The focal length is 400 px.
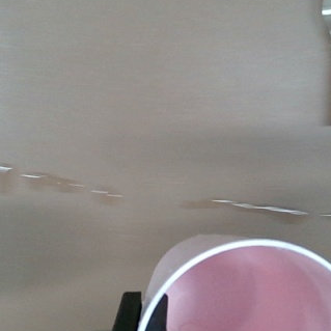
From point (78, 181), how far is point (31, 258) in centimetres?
7.5

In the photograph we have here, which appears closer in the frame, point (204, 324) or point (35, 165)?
point (204, 324)

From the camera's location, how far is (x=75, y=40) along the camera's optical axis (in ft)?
1.036

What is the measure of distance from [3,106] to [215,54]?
174 mm

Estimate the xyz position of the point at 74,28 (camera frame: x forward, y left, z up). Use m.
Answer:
(0.314, 0.071, 0.106)

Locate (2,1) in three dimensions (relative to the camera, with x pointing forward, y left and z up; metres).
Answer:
(0.304, 0.122, 0.122)

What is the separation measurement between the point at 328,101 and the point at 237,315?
0.227 meters

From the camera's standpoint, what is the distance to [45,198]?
1.073 ft

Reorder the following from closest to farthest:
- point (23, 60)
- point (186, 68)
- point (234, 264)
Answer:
point (234, 264) < point (23, 60) < point (186, 68)

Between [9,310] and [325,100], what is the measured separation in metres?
0.327

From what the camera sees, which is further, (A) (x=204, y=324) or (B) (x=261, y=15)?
(B) (x=261, y=15)

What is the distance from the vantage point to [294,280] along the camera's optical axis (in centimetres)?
17.7

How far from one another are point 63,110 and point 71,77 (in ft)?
0.087

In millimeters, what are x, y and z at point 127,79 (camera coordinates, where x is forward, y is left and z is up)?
(326, 31, 69)

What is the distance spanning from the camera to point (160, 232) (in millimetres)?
346

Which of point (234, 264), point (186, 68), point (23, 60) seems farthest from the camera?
point (186, 68)

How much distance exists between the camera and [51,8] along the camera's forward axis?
12.20 inches

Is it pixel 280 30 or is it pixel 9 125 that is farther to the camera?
pixel 280 30

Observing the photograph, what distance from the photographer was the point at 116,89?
32.6 centimetres

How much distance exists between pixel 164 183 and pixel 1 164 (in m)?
0.132

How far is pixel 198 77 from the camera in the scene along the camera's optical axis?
0.335 meters

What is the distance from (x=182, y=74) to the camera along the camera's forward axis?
0.333 metres

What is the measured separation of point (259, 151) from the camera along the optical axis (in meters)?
0.352
